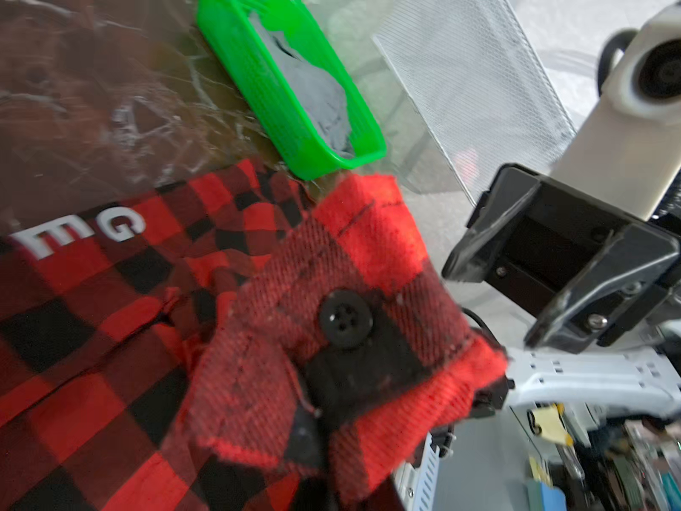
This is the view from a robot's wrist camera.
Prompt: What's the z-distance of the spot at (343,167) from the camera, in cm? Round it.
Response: Maybe 44 cm.

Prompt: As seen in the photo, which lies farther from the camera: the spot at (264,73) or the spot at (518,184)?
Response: The spot at (264,73), it's more distant.

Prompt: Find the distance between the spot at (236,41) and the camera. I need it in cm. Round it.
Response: 43 cm or so.

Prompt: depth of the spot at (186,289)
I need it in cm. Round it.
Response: It's roughly 26 cm from the lens.

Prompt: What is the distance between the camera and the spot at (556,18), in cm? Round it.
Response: Looks like 47 cm.

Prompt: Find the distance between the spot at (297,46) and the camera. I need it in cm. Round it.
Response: It's roughly 61 cm from the lens.

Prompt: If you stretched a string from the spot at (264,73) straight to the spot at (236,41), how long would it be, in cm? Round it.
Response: It's about 7 cm.

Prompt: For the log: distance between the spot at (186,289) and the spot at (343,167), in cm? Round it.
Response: It's about 28 cm.

